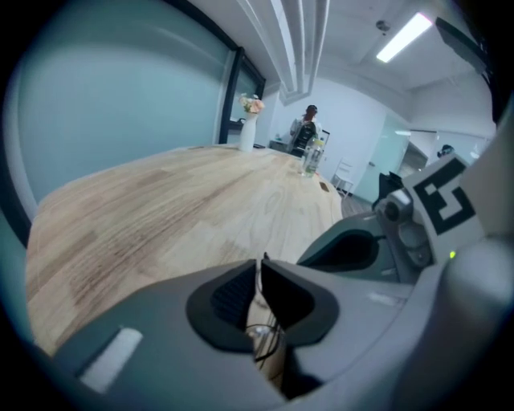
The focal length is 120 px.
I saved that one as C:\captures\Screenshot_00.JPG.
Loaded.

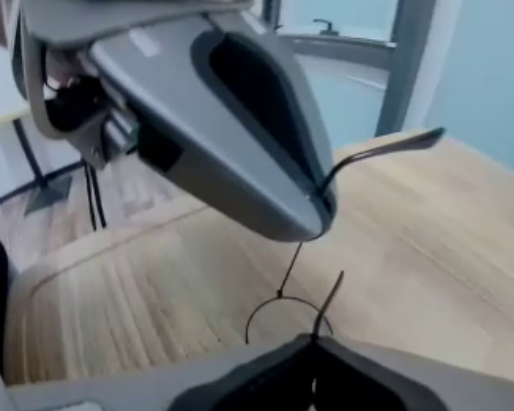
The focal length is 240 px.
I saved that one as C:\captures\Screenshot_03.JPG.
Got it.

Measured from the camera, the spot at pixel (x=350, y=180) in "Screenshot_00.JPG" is 277.2 cm away.
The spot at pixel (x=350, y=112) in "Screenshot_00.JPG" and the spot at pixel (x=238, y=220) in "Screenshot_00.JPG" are 362.7 cm apart.
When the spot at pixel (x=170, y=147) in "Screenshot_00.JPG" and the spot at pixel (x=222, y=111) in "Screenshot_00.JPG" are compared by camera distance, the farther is the spot at pixel (x=222, y=111) in "Screenshot_00.JPG".
